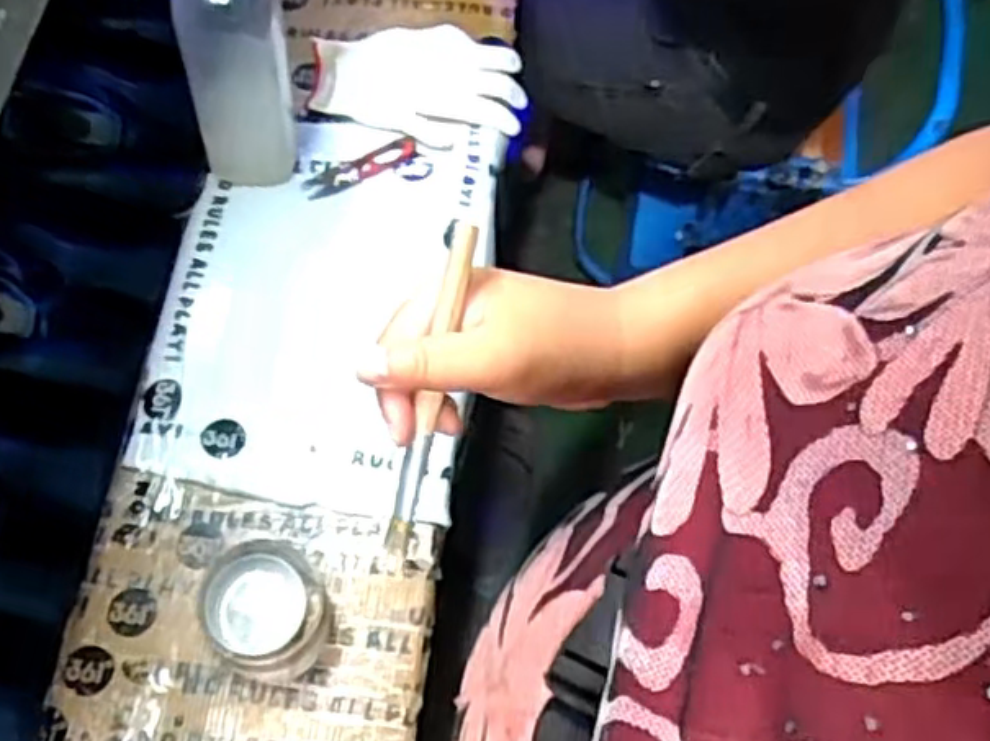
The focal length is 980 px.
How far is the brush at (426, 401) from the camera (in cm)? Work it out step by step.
Edge pixels: (459, 223), (392, 555)
Actual span across the view ≈ 14.6 cm
Apparent span = √((459 - 392)² + (555 - 223)²) = 339 px
Distance = focal length × actual span / apparent span = 980 × 14.6 / 339 = 42.2 cm
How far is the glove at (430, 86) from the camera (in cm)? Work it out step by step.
Edge pixels: (306, 105), (523, 88)
Actual span across the view ≈ 19.8 cm
Apparent span = √((523 - 306)² + (105 - 88)²) = 218 px
Distance = focal length × actual span / apparent span = 980 × 19.8 / 218 = 89.0 cm
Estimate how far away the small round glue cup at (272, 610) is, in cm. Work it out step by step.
Edge pixels: (265, 540), (265, 679)
Actual span across the view ≈ 9.3 cm
Apparent span = 679 - 540 = 139 px
Distance = focal length × actual span / apparent span = 980 × 9.3 / 139 = 65.6 cm
